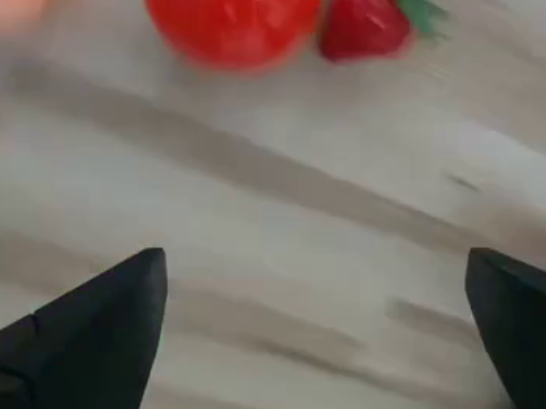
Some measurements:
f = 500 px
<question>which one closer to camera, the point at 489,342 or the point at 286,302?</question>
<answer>point at 489,342</answer>
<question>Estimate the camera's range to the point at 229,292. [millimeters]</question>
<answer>230</answer>
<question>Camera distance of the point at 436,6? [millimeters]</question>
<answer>182</answer>
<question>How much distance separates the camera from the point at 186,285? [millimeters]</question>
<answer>227</answer>
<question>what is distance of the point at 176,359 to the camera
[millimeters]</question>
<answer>244</answer>
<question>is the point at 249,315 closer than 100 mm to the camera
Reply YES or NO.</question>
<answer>NO</answer>
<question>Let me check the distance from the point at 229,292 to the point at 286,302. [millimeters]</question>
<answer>27</answer>
